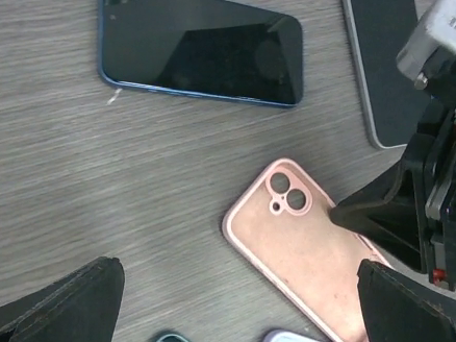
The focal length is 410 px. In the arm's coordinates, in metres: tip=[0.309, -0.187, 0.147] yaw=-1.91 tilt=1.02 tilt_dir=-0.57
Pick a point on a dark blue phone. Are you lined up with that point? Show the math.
Dark blue phone: at (201, 55)
Going straight down, the gripper lands at: (170, 263)
Offset right in the picture ≈ 0.016 m
Offset up in the picture ≈ 0.141 m
Picture right, in the arm's axes = (cos(yaw), sin(yaw)) = (cos(-1.91), sin(-1.91)) = (-0.333, -0.943)
Picture up, in the arm's axes = (-sin(yaw), cos(yaw)) = (0.943, -0.333)
Move = offset right × picture right + offset up × picture up = 0.016 × (-0.333, -0.943) + 0.141 × (0.943, -0.333) = (0.128, -0.062) m
New position = tip + move = (0.309, -0.187) + (0.128, -0.062) = (0.437, -0.249) m
Length of the move = √(0.128² + (-0.062)²) = 0.142 m
Lined up (within 0.02 m)? 0.142 ≥ 0.02, so no
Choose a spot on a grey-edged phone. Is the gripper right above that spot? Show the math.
Grey-edged phone: at (388, 48)
Going straight down, the gripper lands at: (170, 263)
Offset right in the picture ≈ 0.176 m
Offset up in the picture ≈ 0.178 m
Picture right, in the arm's axes = (cos(yaw), sin(yaw)) = (cos(-1.91), sin(-1.91)) = (-0.333, -0.943)
Picture up, in the arm's axes = (-sin(yaw), cos(yaw)) = (0.943, -0.333)
Move = offset right × picture right + offset up × picture up = 0.176 × (-0.333, -0.943) + 0.178 × (0.943, -0.333) = (0.109, -0.225) m
New position = tip + move = (0.309, -0.187) + (0.109, -0.225) = (0.418, -0.412) m
Length of the move = √(0.109² + (-0.225)²) = 0.250 m
Lined up (within 0.02 m)? 0.250 ≥ 0.02, so no
